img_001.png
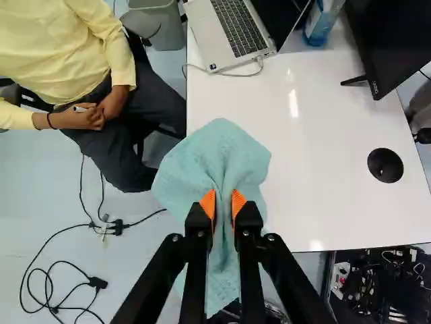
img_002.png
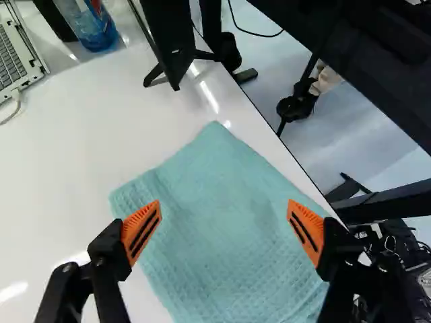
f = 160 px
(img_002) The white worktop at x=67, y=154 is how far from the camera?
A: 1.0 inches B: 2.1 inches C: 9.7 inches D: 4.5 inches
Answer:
C: 9.7 inches
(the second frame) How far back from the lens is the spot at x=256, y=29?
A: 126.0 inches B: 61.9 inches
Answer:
B: 61.9 inches
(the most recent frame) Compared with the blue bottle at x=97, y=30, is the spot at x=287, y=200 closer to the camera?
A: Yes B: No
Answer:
A: Yes
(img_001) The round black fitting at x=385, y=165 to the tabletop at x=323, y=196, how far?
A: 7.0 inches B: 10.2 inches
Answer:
A: 7.0 inches
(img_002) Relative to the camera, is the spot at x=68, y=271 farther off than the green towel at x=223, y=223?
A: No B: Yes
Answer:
A: No
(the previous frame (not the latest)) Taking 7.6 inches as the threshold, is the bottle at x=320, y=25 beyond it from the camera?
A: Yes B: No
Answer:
A: Yes
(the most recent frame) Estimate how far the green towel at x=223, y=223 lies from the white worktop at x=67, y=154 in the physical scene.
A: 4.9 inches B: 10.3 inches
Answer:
B: 10.3 inches
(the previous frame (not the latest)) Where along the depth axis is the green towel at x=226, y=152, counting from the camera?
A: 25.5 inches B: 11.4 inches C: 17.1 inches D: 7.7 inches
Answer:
D: 7.7 inches
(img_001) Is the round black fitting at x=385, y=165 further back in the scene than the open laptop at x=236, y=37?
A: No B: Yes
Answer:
A: No
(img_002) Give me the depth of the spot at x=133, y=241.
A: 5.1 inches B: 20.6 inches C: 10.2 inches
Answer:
A: 5.1 inches
